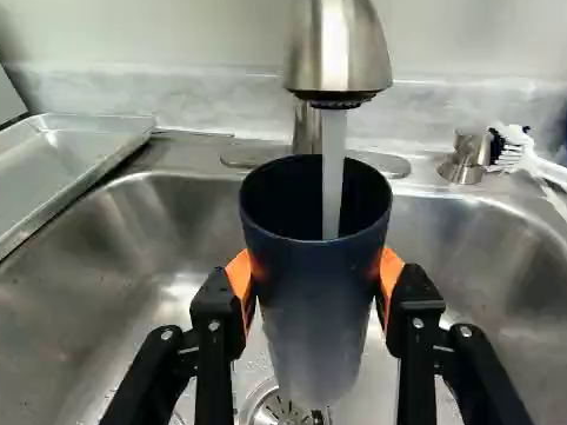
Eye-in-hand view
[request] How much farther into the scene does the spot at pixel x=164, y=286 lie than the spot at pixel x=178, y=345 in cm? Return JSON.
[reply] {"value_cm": 34.0}
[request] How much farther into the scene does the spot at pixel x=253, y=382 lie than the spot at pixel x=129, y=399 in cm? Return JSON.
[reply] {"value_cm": 28.3}
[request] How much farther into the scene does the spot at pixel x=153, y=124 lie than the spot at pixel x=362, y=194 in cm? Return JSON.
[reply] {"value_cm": 28.6}
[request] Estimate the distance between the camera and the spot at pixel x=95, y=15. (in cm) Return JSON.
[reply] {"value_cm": 42.7}
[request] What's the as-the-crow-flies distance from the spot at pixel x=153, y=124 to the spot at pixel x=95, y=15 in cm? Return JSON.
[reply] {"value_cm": 17.4}
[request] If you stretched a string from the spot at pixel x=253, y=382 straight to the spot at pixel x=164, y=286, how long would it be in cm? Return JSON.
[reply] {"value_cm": 20.0}
